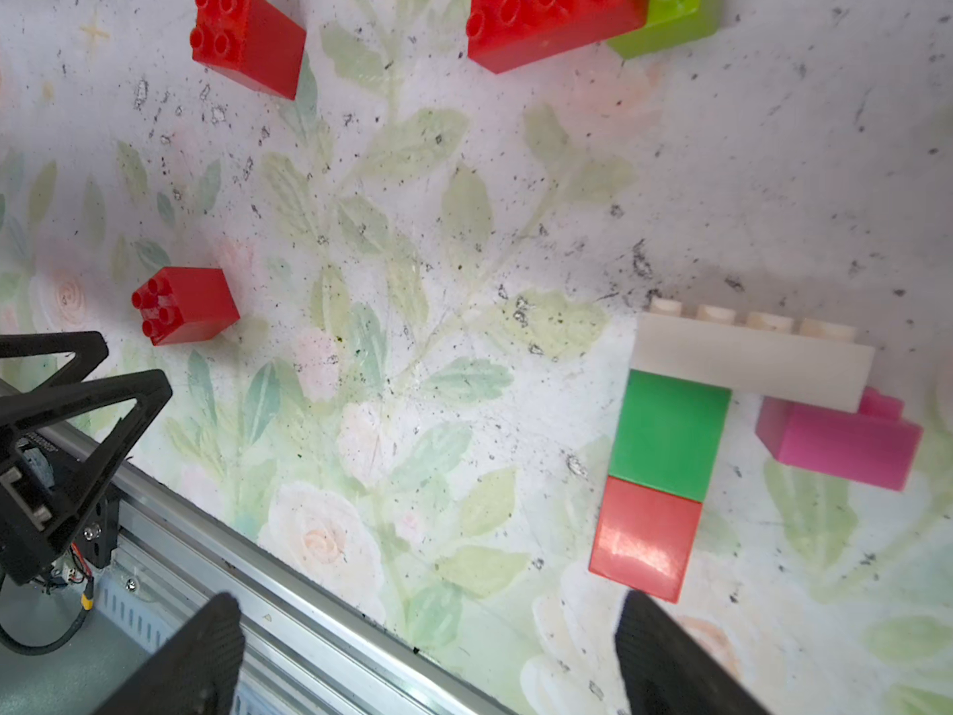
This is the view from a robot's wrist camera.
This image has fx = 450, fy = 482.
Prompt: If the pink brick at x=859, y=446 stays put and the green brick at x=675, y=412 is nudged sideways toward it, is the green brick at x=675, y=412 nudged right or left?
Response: right

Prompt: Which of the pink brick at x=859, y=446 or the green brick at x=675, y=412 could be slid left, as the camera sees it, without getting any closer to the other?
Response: the green brick

